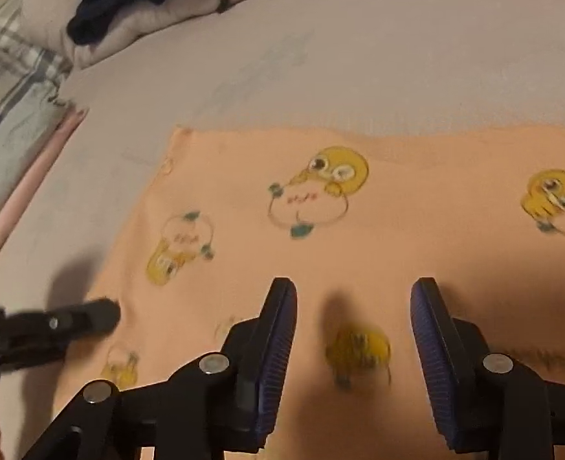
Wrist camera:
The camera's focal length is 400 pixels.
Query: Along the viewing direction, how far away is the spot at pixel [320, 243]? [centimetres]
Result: 16.5 centimetres
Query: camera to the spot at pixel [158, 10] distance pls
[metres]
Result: 0.453 metres
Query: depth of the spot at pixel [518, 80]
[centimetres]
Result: 16.1 centimetres
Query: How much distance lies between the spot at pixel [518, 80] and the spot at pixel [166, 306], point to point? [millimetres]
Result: 207 millimetres
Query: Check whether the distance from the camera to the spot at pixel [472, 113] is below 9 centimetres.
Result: no
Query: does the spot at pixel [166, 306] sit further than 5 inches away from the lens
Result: yes
